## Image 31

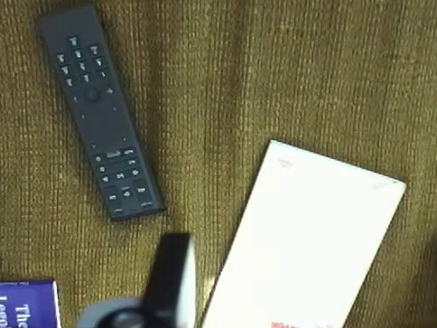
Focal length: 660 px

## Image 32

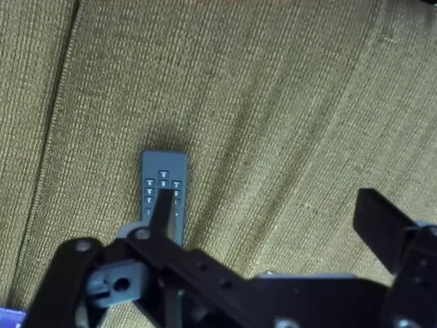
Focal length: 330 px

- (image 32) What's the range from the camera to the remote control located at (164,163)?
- 32.3 centimeters.
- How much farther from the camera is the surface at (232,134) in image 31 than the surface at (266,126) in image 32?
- 21.2 centimeters.
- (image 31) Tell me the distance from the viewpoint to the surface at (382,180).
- 56.2 centimeters.
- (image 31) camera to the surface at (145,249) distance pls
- 57.4 centimeters.
